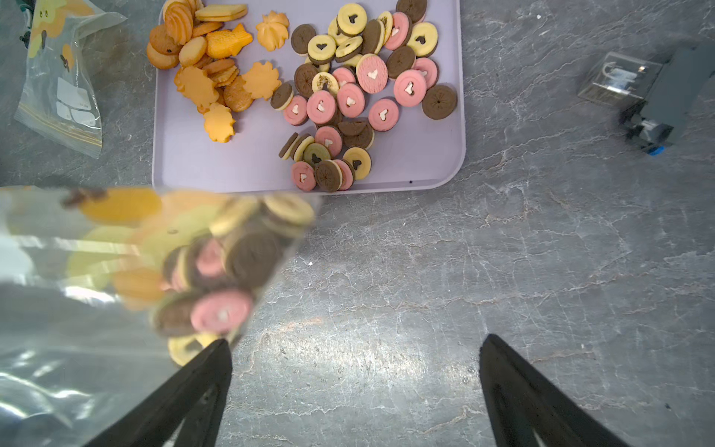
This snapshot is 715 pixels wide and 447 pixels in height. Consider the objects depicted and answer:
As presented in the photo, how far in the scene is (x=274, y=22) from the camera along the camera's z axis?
29.4 cm

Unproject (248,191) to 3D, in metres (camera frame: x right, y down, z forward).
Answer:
(-0.125, -0.028, 0.303)

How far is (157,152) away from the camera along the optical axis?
0.338 meters

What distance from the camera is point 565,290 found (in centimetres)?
21.4

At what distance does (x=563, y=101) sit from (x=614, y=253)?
0.129 m

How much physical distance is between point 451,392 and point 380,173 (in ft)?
0.680

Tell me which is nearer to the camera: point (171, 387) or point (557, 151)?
point (171, 387)

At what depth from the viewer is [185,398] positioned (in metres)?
0.072

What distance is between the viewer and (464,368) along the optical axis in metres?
0.231

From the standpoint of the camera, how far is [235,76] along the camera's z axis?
1.010ft

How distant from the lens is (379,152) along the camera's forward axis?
26.3 cm

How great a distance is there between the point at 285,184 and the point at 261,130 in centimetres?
7.1

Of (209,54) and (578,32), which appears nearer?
(578,32)

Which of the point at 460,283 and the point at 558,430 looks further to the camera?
the point at 460,283

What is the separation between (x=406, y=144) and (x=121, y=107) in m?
0.430

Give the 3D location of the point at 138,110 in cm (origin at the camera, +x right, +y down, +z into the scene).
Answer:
(-31.2, -14.4, 36.7)

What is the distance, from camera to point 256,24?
0.314 metres

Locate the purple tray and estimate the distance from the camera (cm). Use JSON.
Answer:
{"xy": [240, 166], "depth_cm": 30.8}
